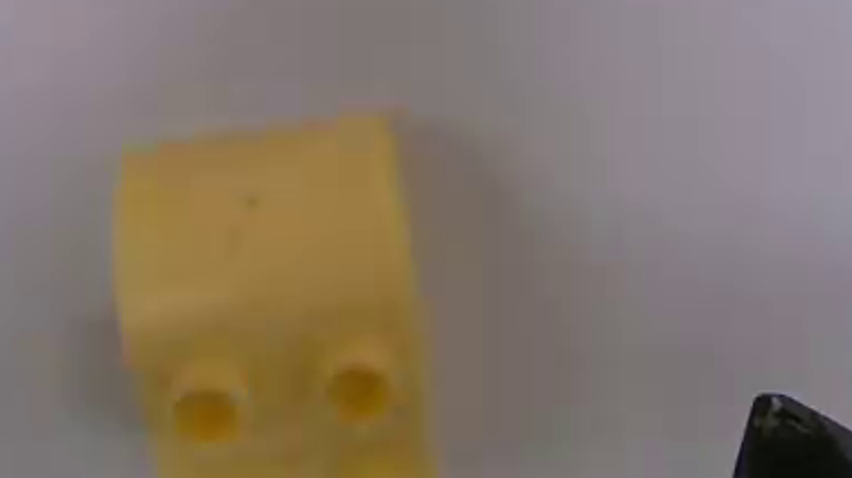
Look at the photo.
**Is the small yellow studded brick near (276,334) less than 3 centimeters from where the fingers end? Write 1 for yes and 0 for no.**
1

